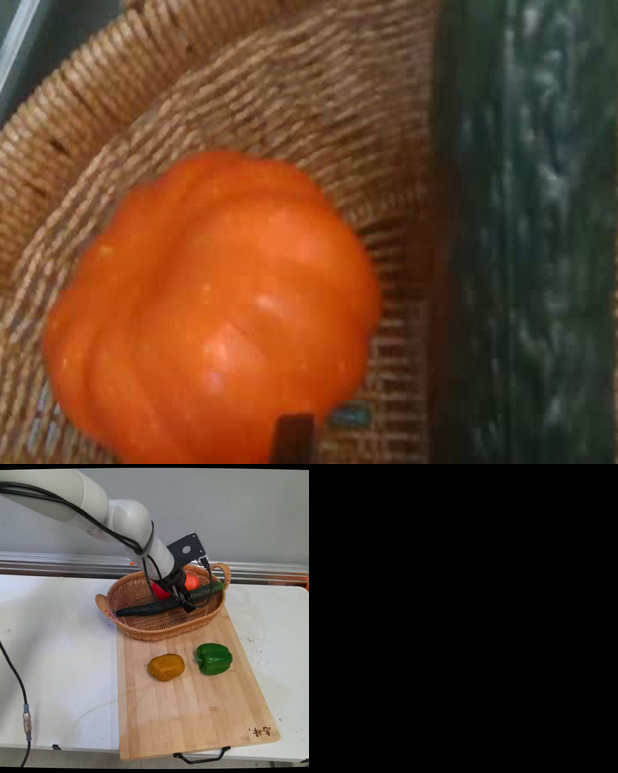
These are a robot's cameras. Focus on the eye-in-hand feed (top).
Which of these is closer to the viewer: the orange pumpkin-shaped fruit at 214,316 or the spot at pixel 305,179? The orange pumpkin-shaped fruit at 214,316
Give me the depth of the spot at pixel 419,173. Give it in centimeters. 26.8 cm
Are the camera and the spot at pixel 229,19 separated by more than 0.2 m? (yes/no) Yes
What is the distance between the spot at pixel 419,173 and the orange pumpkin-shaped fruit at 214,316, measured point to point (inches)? 3.3 in
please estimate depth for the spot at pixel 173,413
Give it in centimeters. 20.5 cm
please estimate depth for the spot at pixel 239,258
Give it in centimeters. 21.3 cm
